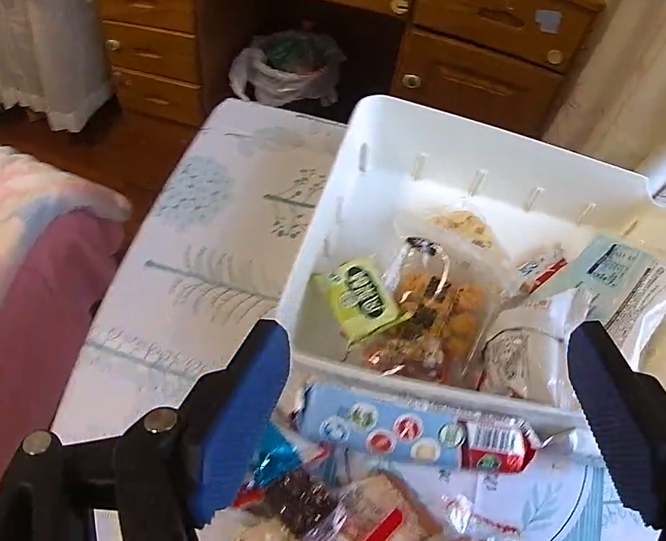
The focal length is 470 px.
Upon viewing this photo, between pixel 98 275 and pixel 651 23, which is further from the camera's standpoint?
pixel 98 275

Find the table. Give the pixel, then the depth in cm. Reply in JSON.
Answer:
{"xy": [215, 271], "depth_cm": 38.5}

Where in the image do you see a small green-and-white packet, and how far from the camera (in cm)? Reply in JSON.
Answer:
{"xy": [362, 293], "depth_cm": 31.9}

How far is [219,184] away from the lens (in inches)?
17.01

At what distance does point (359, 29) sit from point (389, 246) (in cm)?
109.9

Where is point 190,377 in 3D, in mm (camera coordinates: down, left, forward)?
(82, 110, 338)

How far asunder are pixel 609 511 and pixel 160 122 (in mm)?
1393

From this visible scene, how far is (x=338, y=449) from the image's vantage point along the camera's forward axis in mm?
321

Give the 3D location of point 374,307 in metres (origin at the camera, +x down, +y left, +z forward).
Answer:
(0.025, -0.027, 0.312)

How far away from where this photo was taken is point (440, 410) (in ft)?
0.913

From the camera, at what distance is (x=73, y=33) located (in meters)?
1.030

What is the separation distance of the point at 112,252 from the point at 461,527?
61.4cm

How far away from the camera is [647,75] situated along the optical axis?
381mm

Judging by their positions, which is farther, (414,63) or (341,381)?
(414,63)

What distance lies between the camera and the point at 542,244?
0.421 metres

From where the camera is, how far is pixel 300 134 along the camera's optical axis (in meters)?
0.471

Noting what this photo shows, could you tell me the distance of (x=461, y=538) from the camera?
0.284 metres

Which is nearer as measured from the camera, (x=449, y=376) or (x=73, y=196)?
(x=449, y=376)

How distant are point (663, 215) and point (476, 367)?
0.819 feet
